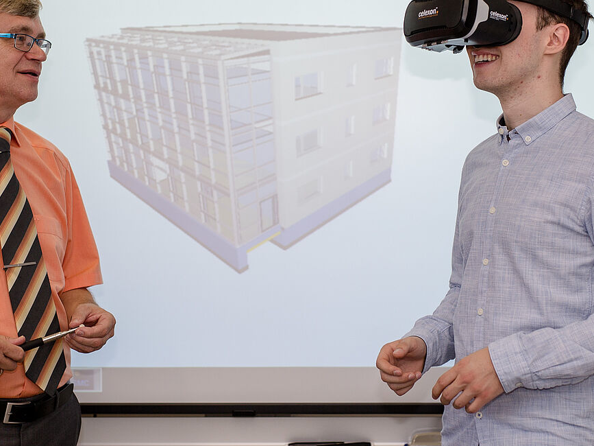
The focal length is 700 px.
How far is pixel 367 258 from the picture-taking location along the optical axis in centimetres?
213

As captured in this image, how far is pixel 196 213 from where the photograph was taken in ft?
6.89

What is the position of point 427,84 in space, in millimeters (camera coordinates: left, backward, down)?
(-394, -2128, -420)

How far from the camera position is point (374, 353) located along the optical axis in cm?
212

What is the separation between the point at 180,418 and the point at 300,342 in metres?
0.42

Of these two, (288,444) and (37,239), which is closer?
(37,239)

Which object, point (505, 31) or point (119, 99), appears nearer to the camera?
point (505, 31)

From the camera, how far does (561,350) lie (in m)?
1.14

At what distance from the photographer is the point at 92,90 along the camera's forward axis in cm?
210

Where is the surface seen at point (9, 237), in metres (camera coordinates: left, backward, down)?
(0.62, -1.48, 0.03)

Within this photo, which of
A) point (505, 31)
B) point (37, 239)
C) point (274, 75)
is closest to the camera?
point (505, 31)

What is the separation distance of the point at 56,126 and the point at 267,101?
0.65 metres

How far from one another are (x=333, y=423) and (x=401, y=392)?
79 cm

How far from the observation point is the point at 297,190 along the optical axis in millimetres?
2103

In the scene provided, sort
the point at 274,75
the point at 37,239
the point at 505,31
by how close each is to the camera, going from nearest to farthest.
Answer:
the point at 505,31
the point at 37,239
the point at 274,75

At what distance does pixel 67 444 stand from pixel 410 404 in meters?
0.99

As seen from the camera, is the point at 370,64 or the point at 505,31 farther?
the point at 370,64

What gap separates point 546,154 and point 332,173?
3.01 ft

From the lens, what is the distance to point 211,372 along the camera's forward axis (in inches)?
82.6

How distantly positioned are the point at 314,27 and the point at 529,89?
3.07ft

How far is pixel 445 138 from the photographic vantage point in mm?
2141

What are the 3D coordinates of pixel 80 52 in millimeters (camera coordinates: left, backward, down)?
(664, -2086, -522)

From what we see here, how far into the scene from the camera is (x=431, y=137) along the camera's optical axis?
2140 millimetres
